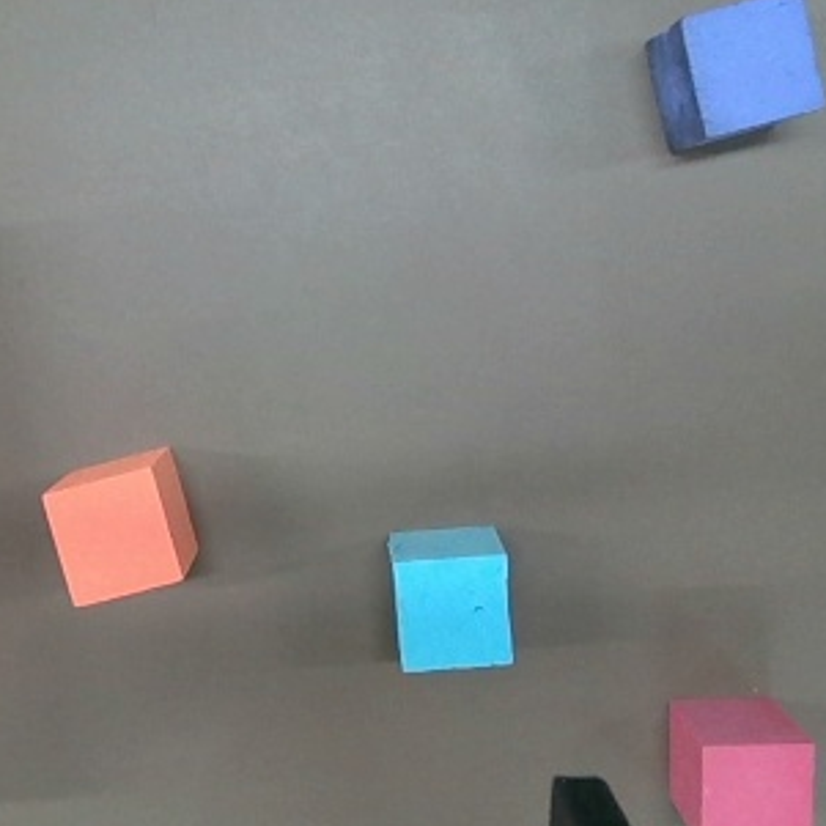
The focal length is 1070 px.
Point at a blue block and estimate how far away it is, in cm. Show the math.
Position in the image: (734, 69)
Edge pixels: (719, 10), (752, 129)
Apparent size = √((752 - 719)² + (129 - 10)²) = 123 px
Actual size ≈ 5.8 cm
Depth = focal length · actual size / apparent size = 1070 · 5.8 / 123 = 50.5 cm
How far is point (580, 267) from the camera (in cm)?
57.7
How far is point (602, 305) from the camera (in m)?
0.579
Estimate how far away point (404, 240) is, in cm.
57.8
